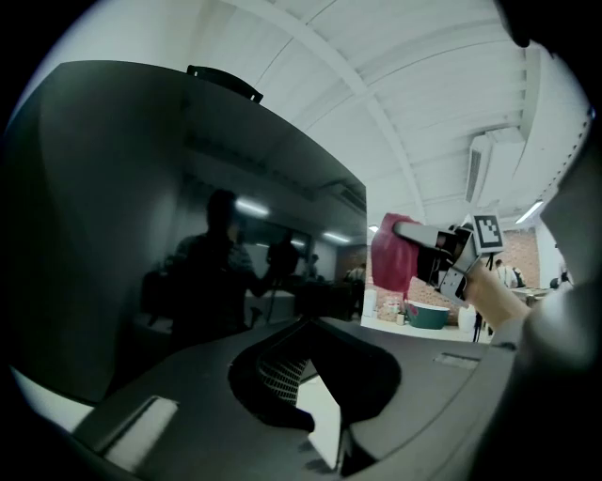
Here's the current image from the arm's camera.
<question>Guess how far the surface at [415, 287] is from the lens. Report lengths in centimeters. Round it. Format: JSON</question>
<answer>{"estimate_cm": 338}</answer>
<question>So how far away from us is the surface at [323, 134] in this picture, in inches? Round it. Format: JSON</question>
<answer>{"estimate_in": 57}</answer>
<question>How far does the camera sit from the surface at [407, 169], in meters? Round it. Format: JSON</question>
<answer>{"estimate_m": 1.71}</answer>
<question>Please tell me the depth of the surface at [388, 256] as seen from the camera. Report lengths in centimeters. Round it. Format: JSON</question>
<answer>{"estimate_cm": 22}</answer>
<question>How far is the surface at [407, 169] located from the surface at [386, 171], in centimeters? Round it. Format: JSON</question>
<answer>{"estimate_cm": 33}</answer>
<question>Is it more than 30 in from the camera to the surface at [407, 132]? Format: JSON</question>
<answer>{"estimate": true}</answer>
